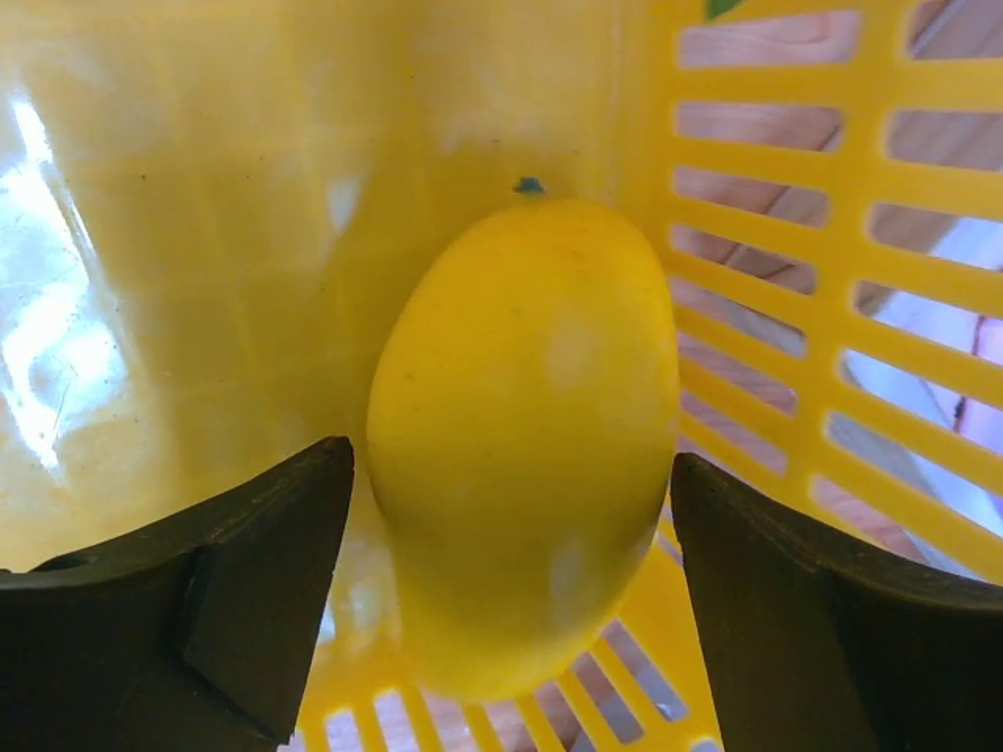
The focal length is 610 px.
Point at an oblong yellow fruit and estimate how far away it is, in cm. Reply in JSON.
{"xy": [524, 400], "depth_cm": 10.9}
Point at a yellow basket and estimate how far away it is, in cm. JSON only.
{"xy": [238, 179], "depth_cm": 11.8}
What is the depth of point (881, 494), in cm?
11.7
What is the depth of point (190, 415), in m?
0.134
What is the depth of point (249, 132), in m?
0.115
